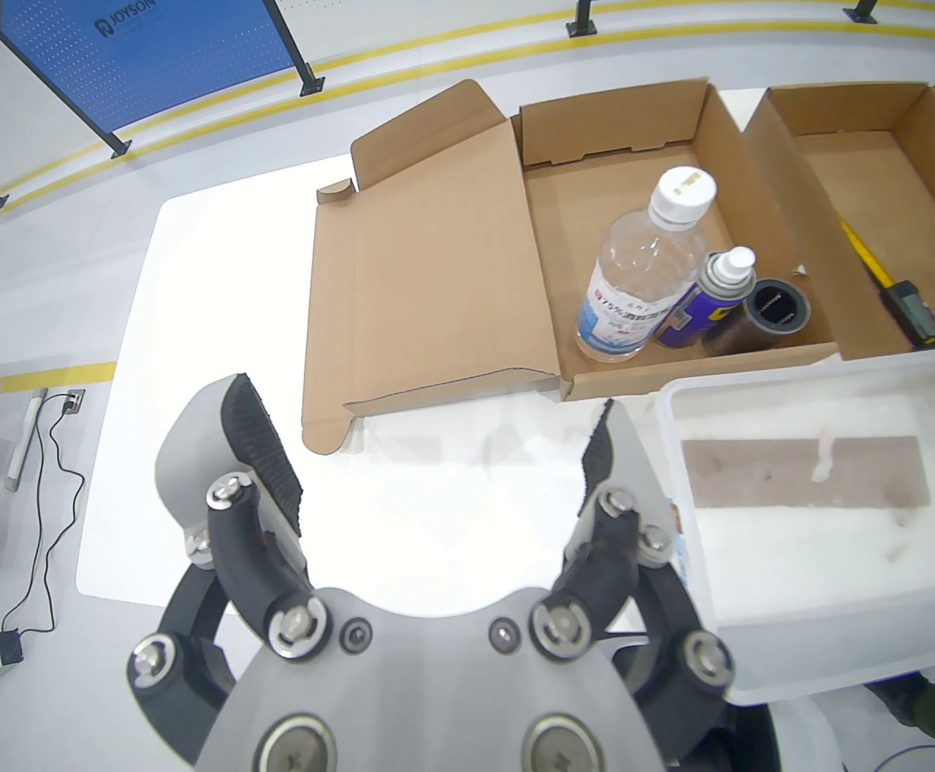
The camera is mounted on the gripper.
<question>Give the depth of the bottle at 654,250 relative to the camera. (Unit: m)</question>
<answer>0.212 m</answer>
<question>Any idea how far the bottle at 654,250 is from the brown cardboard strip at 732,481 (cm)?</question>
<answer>22.3 cm</answer>
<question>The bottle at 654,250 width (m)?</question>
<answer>0.063 m</answer>
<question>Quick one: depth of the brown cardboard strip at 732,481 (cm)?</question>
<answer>29.5 cm</answer>
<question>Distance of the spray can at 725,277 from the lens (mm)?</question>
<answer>243 mm</answer>
